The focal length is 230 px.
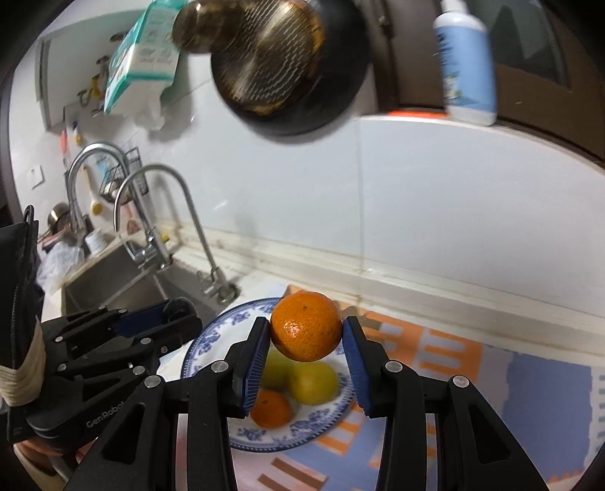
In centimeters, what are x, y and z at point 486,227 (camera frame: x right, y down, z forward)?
(19.4, -3.5, 19.5)

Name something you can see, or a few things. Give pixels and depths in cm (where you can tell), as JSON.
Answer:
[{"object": "orange", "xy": [305, 331], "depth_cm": 10.7}, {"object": "orange-and-blue patterned mat", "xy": [492, 397]}]

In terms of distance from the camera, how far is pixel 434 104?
0.670 feet

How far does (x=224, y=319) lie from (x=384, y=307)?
228mm

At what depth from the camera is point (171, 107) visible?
342mm

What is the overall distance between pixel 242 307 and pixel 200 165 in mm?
280

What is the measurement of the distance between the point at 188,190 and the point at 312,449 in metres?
0.349

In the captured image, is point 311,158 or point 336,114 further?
point 311,158

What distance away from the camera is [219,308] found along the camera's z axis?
37.7cm

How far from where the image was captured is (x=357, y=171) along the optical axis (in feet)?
0.815

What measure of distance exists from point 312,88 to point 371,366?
23.1cm

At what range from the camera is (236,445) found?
0.532 ft

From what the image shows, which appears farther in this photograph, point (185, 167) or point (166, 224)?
point (166, 224)

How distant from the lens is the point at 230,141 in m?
0.318

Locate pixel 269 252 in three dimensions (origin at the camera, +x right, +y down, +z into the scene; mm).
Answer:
(-63, -14, 398)

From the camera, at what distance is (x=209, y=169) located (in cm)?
38.2

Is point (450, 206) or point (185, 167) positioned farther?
point (185, 167)

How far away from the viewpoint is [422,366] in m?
0.223
